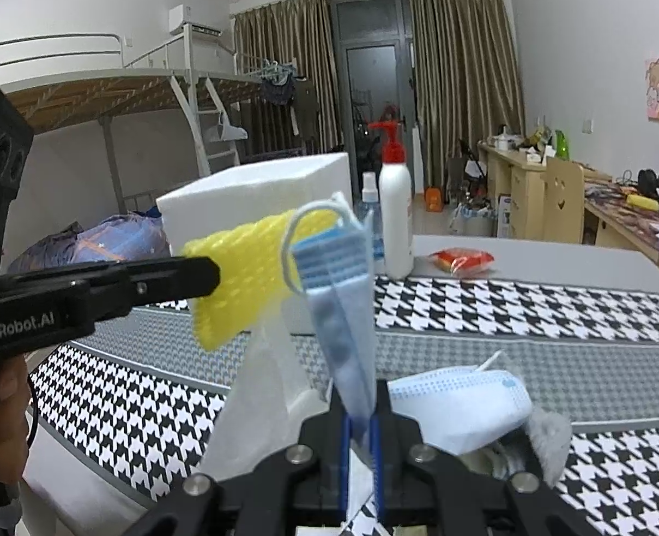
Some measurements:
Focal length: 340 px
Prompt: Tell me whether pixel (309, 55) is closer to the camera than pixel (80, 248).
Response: no

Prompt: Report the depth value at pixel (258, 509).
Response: 2.2 inches

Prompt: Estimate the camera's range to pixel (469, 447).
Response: 4.6 inches

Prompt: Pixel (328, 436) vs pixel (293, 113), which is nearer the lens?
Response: pixel (328, 436)

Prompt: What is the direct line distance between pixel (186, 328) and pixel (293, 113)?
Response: 132.7 inches

